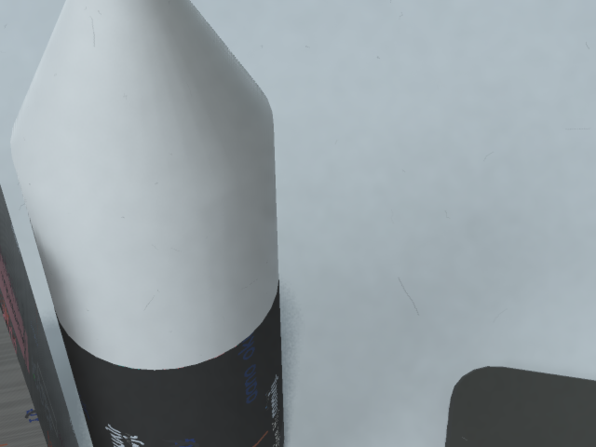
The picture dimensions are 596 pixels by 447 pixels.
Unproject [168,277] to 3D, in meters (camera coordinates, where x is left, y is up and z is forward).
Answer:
(0.042, -0.018, 0.334)

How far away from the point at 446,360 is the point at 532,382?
48 millimetres

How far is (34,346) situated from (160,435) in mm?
61

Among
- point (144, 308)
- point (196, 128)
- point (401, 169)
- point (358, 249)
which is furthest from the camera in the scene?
point (401, 169)

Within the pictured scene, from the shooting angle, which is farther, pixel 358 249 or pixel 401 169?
pixel 401 169

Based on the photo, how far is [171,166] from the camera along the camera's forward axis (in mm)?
310

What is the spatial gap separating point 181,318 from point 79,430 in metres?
0.21

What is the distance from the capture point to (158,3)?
0.974 feet

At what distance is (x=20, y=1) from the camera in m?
0.81

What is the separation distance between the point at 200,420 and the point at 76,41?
0.16m

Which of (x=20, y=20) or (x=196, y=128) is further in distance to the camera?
(x=20, y=20)

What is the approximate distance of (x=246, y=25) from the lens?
78.4 cm

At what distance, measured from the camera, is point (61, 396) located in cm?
47.4

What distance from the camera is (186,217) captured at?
1.042ft

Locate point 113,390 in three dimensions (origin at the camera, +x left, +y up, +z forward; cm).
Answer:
(7.0, -6.3, 38.5)

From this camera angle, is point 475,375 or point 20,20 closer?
point 475,375

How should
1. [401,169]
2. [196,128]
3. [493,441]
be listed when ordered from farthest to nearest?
[401,169], [493,441], [196,128]

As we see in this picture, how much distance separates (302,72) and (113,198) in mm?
448

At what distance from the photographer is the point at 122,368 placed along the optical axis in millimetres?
371

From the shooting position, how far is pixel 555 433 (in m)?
0.52

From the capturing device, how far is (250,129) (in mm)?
328

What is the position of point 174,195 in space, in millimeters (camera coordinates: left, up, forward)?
(38, 9, 313)

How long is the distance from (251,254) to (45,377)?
124 mm
